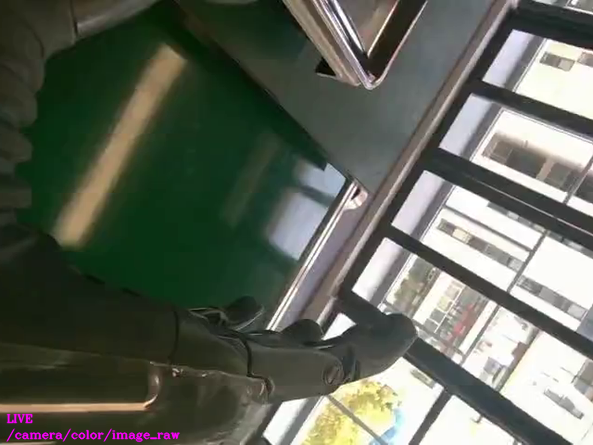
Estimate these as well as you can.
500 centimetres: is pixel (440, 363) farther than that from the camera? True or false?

False

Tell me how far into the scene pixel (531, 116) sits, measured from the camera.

272 centimetres

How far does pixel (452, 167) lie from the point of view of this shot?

273 centimetres

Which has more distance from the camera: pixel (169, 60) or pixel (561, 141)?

Pixel (561, 141)

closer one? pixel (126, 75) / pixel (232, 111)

Pixel (126, 75)

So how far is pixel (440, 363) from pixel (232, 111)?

261 centimetres

